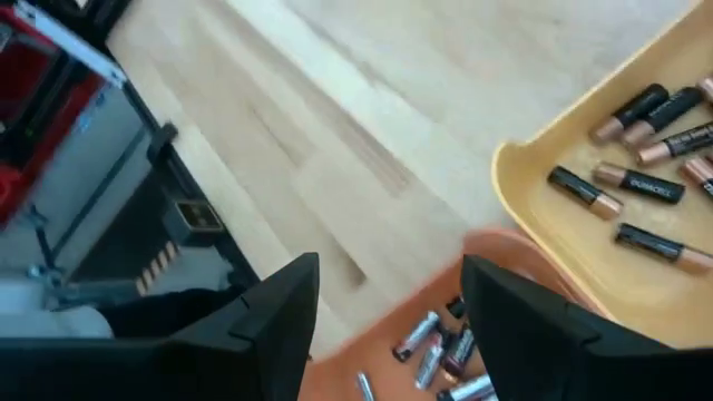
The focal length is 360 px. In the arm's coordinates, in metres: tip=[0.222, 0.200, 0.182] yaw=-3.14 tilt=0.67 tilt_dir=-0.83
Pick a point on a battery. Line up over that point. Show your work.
Battery: at (402, 351)
Where the gripper would land: (489, 253)
Error right in the picture ≈ -0.066 m
Error up in the picture ≈ -0.079 m
Picture right, in the arm's axes = (cos(yaw), sin(yaw)) = (cos(-3.14), sin(-3.14)) = (-1.000, -0.002)
Picture up, in the arm's axes = (-sin(yaw), cos(yaw)) = (0.002, -1.000)
Move = error right × picture right + error up × picture up = -0.066 × (-1.000, -0.002) + (-0.079) × (0.002, -1.000) = (0.066, 0.079) m
Goal = tip + move = (0.222, 0.200) + (0.066, 0.079) = (0.288, 0.279) m
Length of the move = √(0.066² + 0.079²) = 0.103 m
Already lined up (within 0.02 m)? 0.103 ≥ 0.02, so no
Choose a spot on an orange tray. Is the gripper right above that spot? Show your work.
Orange tray: at (501, 245)
Where the gripper would land: (489, 253)
Error right in the picture ≈ 0.016 m
Error up in the picture ≈ 0.005 m
Picture right, in the arm's axes = (cos(yaw), sin(yaw)) = (cos(-3.14), sin(-3.14)) = (-1.000, -0.002)
Picture up, in the arm's axes = (-sin(yaw), cos(yaw)) = (0.002, -1.000)
Move = error right × picture right + error up × picture up = 0.016 × (-1.000, -0.002) + 0.005 × (0.002, -1.000) = (-0.016, -0.005) m
Goal = tip + move = (0.222, 0.200) + (-0.016, -0.005) = (0.206, 0.195) m
Length of the move = √((-0.016)² + (-0.005)²) = 0.017 m
Lined up (within 0.02 m)? 0.017 < 0.02, so yes
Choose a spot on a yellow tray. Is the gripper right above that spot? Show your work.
Yellow tray: at (654, 299)
Where the gripper would land: (489, 253)
Error right in the picture ≈ 0.100 m
Error up in the picture ≈ -0.028 m
Picture right, in the arm's axes = (cos(yaw), sin(yaw)) = (cos(-3.14), sin(-3.14)) = (-1.000, -0.002)
Picture up, in the arm's axes = (-sin(yaw), cos(yaw)) = (0.002, -1.000)
Move = error right × picture right + error up × picture up = 0.100 × (-1.000, -0.002) + (-0.028) × (0.002, -1.000) = (-0.100, 0.028) m
Goal = tip + move = (0.222, 0.200) + (-0.100, 0.028) = (0.122, 0.228) m
Length of the move = √((-0.100)² + 0.028²) = 0.104 m
Lined up (within 0.02 m)? 0.104 ≥ 0.02, so no
